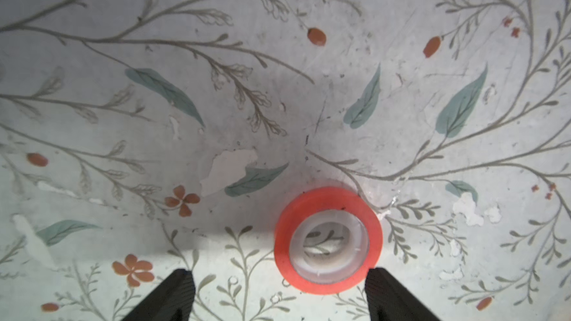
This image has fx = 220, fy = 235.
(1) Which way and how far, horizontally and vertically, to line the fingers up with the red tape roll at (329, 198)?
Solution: 0.8in right and 1.0in up
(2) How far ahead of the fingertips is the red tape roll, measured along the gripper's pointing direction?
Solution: 0.8in
